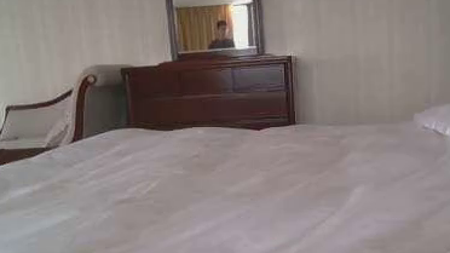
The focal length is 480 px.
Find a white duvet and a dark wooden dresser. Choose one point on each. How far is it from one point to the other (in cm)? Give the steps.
White duvet: pixel (326, 214), depth ≈ 69.7 cm
Dark wooden dresser: pixel (218, 92), depth ≈ 320.7 cm
Difference in the image plane ≈ 74.8 cm
Depth difference = 320.7 - 69.7 = 251.0 cm
Straight-line distance = √(difference in the image plane² + depth difference²) = √(74.8² + 251.0²) = 261.9 cm
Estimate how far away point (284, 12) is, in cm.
352.7
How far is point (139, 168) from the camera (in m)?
1.069
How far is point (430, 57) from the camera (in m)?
3.507
